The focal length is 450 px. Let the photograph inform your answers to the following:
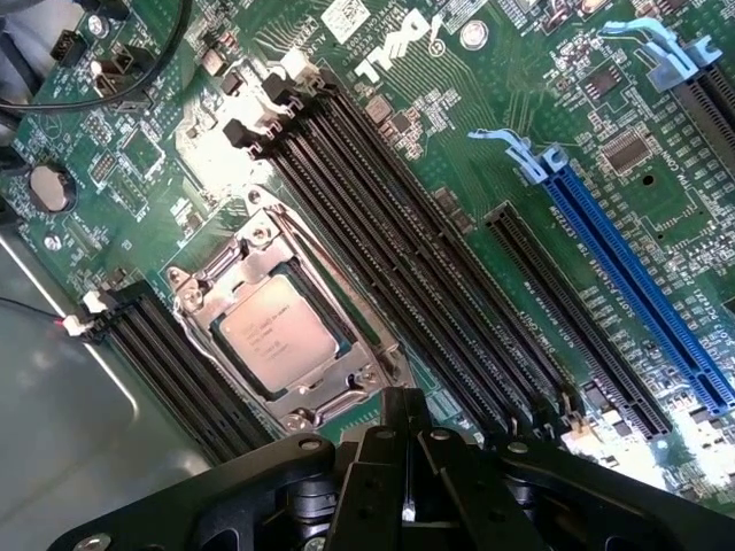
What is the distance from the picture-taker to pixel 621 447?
16.0 cm

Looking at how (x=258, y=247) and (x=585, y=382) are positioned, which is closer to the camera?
(x=585, y=382)

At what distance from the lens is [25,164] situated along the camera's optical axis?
0.674 feet

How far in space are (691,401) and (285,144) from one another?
0.538 ft

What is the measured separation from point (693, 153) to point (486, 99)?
0.061 m

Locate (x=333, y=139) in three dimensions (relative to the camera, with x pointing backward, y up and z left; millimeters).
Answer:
(-155, 49, 11)

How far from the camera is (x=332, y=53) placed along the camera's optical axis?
5.90 inches

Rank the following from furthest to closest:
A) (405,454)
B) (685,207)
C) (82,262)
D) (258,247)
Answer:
(82,262), (258,247), (685,207), (405,454)

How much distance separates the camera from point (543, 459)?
0.098 m

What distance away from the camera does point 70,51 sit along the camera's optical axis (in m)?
0.175

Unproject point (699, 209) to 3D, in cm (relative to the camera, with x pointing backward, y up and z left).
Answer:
(-13.1, 2.1, -9.8)

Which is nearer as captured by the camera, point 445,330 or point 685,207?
point 685,207

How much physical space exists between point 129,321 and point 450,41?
0.180m

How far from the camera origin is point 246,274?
0.179 m

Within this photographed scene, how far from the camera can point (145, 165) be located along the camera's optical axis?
0.612 feet

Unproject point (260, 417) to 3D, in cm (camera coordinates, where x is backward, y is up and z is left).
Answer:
(-21.0, -6.4, 5.0)

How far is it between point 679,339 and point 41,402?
0.797 feet

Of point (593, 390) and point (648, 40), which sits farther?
point (593, 390)

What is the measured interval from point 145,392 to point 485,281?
0.588 ft

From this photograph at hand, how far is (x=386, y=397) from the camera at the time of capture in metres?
0.142

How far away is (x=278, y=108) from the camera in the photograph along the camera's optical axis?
152 millimetres

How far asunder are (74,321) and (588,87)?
22.2 cm

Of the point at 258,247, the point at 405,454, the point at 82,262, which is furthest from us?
the point at 82,262
